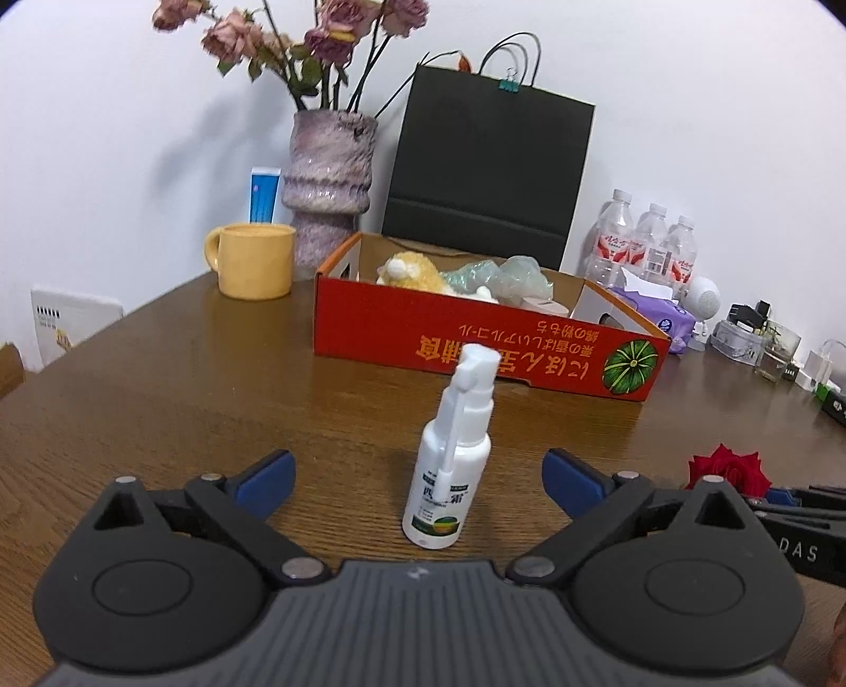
- Using pixel coordinates with the origin at the top-left corner, does the white spray bottle at (453, 452) have a larger x value than the yellow mug at (251, 258)?
- yes
- If told to leave out the narrower object, which of the yellow mug at (251, 258) or the black paper bag at (489, 165) would you keep?
- the black paper bag
- Is the white spray bottle at (453, 452)'s center x pixel coordinate less than the yellow mug at (251, 258)'s?
- no
- If the left arm grips the black paper bag at (489, 165) across its width and the right arm grips the yellow mug at (251, 258) the same way, which arm's gripper is open narrower, right arm or left arm?
- right arm
